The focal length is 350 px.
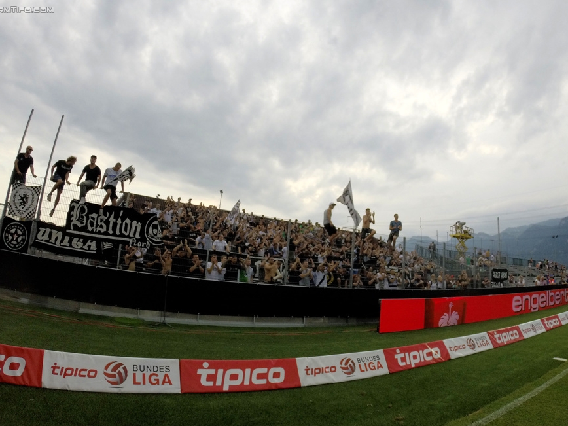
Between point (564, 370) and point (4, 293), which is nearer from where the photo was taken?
point (564, 370)

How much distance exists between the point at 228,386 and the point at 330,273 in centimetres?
763

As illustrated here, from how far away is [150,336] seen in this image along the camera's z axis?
7.91 meters

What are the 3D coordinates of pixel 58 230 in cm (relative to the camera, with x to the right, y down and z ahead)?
(-628, 50, 984)

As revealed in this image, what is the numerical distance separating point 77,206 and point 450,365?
10.1 meters

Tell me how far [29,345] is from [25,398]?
2.25m

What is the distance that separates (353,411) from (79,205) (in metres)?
8.92

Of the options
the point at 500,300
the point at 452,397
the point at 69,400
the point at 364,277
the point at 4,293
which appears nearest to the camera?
the point at 69,400

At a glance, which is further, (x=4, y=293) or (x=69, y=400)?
(x=4, y=293)

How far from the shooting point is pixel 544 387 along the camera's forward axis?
5891 millimetres

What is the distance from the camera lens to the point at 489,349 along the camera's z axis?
883 cm

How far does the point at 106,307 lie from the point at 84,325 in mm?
1533

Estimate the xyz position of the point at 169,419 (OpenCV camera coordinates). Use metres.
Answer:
(-1.29, 2.34, 3.99)

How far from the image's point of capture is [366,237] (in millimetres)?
14177

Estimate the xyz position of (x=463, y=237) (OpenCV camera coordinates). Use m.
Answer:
(19.22, 2.63, 37.87)

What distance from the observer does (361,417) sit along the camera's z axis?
4534 mm

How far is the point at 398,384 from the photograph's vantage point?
5915 millimetres

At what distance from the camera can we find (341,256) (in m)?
12.7

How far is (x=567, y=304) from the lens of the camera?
24.7m

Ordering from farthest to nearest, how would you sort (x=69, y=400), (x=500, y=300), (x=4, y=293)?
(x=500, y=300) > (x=4, y=293) > (x=69, y=400)

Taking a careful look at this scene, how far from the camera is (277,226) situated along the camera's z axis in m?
15.6

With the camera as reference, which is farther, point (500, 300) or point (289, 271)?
point (500, 300)

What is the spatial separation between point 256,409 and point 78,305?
725 cm
